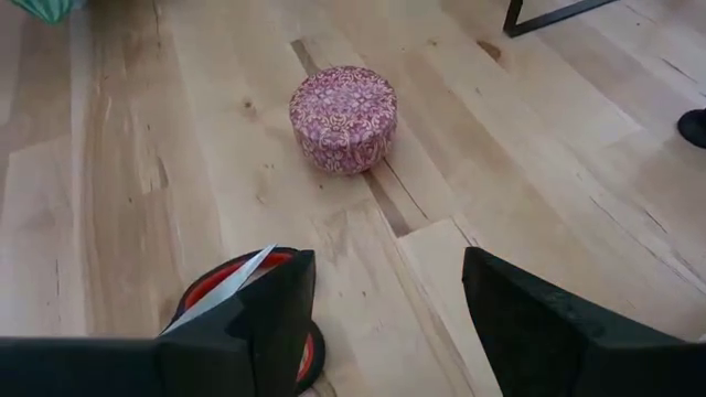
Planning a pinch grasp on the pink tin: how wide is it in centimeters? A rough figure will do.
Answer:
6
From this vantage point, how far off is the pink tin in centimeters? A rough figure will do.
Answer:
19
